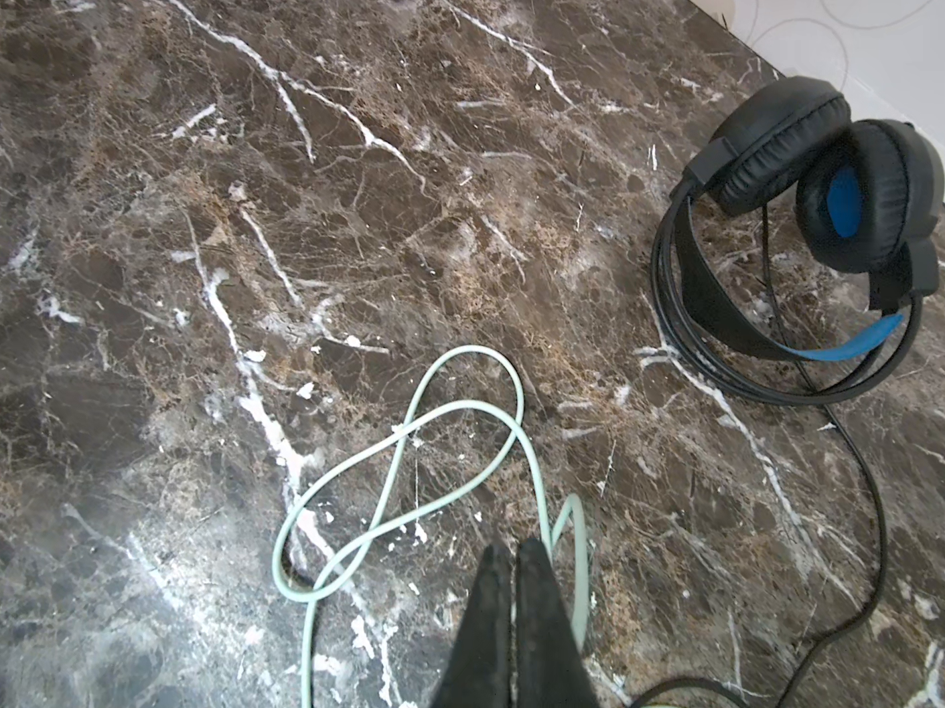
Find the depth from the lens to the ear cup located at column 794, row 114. 0.295 metres
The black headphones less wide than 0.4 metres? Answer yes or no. Yes
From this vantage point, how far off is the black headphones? 0.303 metres
